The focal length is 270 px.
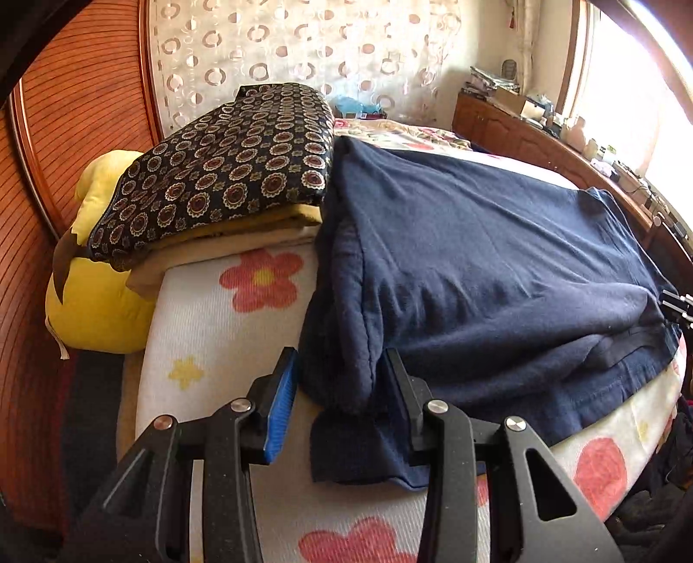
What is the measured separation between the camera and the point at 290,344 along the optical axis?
0.130 m

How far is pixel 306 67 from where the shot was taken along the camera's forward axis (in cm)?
133.0

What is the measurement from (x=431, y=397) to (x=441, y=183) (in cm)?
21.9

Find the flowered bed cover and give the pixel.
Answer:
(225, 329)

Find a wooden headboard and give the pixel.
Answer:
(65, 130)

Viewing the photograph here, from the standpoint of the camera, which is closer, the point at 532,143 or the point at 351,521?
the point at 351,521

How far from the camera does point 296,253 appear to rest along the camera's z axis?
0.561 feet

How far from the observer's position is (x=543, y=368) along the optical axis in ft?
0.358

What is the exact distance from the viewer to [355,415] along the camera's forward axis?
10.1 cm

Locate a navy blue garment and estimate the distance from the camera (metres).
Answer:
(477, 260), 0.166 metres

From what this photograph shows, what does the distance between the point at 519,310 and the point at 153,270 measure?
24.5 cm

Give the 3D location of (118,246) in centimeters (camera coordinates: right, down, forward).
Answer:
(-14.3, -2.9, 12.8)

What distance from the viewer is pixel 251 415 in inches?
2.86

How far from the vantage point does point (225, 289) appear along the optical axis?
0.491 ft

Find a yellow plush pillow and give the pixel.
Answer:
(95, 303)

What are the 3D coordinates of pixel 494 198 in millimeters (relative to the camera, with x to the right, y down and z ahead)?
(163, -97, 236)

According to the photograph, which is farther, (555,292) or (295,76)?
(295,76)

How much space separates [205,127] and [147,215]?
141 mm

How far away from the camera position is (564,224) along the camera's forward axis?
0.238 m

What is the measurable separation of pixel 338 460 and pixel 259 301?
3.68 inches

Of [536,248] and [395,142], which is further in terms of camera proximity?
[395,142]
